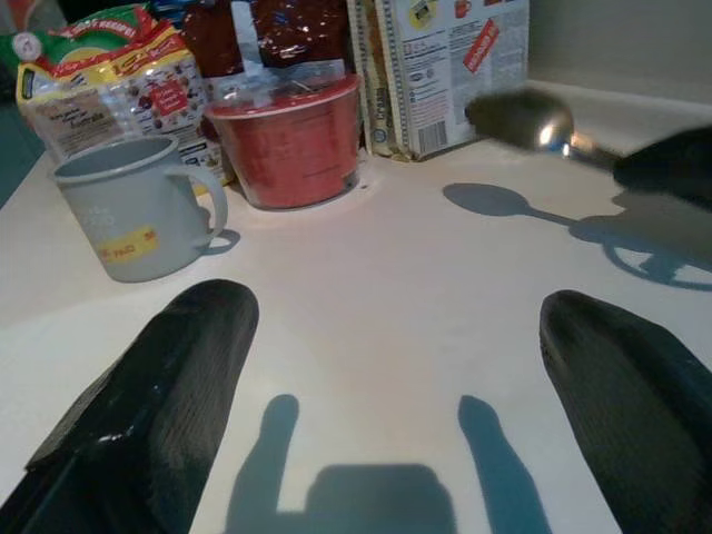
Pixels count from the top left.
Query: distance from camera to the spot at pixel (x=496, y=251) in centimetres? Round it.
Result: 27 centimeters
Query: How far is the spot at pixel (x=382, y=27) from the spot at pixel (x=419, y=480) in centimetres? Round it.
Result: 34 centimeters
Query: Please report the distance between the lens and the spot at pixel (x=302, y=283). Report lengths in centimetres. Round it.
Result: 28 centimeters
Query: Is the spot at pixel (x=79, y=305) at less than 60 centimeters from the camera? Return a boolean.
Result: True
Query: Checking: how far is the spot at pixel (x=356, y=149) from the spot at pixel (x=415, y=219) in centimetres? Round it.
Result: 10 centimeters
